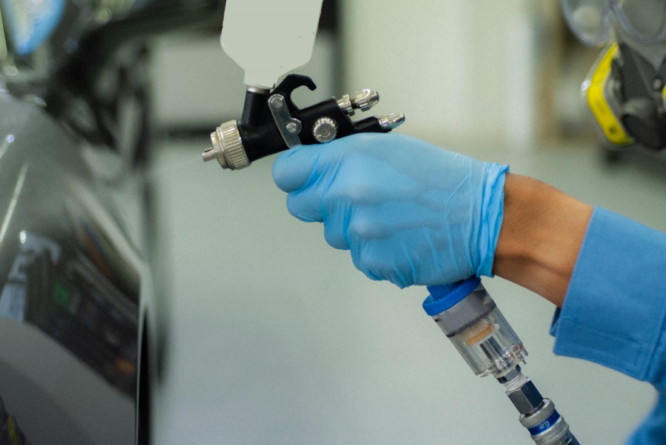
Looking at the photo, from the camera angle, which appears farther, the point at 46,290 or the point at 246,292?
the point at 246,292

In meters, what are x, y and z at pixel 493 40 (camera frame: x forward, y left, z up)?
(5.98, -1.14, 1.30)

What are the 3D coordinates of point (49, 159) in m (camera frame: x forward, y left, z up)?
(0.84, 0.30, 0.07)

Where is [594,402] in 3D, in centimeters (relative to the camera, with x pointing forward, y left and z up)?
(206, -63, -44)

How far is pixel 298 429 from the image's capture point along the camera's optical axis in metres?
1.86

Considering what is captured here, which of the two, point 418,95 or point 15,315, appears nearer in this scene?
point 15,315

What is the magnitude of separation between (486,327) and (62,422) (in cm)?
36

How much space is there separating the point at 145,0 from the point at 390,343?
1241 millimetres

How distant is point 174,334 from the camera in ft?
7.88

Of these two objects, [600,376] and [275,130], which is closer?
[275,130]

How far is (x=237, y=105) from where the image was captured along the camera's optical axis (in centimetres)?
630

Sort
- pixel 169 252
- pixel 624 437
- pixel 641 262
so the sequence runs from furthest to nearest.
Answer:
pixel 169 252
pixel 624 437
pixel 641 262

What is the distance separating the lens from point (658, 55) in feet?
3.58

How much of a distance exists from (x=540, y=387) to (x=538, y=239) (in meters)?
1.43

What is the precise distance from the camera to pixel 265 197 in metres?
4.37

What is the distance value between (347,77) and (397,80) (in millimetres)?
381

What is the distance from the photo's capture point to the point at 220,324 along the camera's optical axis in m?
2.50

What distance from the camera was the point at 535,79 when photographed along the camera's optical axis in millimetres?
5907

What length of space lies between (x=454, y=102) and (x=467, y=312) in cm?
553

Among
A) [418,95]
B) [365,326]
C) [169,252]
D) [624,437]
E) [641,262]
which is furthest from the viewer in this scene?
[418,95]

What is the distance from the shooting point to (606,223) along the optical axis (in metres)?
0.74

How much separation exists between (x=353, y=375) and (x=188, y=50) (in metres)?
4.44

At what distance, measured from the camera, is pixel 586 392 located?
2102 mm
